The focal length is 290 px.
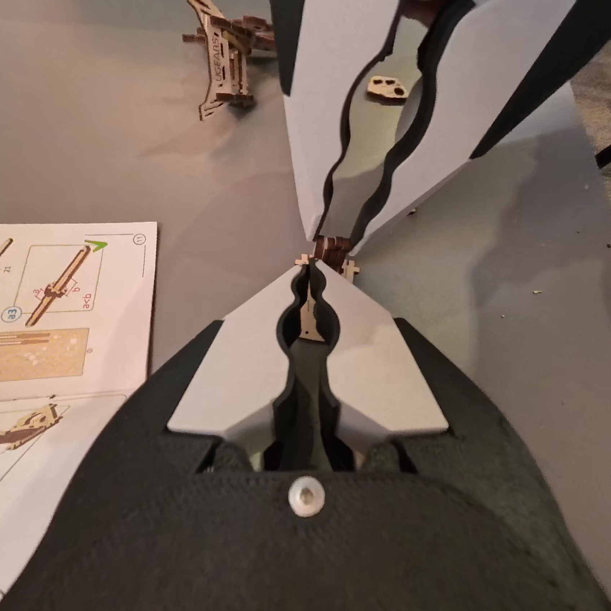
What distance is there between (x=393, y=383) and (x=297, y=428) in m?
0.085

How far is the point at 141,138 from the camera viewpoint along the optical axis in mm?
175

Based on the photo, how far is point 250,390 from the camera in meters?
0.073

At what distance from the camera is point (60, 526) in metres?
0.051

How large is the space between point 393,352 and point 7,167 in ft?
0.731

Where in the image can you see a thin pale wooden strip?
(312, 323)

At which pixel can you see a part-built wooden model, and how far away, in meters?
(221, 49), 0.156 meters

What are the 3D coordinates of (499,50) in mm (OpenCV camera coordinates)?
(53, -69, 76)

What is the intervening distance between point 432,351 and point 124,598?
79 mm

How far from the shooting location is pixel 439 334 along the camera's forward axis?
16.7cm

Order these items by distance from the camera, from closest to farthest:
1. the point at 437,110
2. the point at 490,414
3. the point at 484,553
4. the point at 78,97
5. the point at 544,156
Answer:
the point at 484,553 < the point at 490,414 < the point at 437,110 < the point at 78,97 < the point at 544,156

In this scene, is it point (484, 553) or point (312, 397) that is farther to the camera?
point (312, 397)

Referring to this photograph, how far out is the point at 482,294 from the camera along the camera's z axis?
6.96 inches

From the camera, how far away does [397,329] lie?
0.091m

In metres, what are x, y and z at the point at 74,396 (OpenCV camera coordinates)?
(-0.103, 0.040, 0.133)

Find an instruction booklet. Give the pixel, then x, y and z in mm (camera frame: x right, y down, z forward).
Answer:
(56,323), at (-118, 8, 140)

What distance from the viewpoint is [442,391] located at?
0.236 ft

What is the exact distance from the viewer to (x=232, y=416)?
67 mm

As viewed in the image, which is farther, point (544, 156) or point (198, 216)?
point (544, 156)

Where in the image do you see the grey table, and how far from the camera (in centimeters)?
[74, 154], 16.7 centimeters

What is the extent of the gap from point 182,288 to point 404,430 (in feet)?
0.428
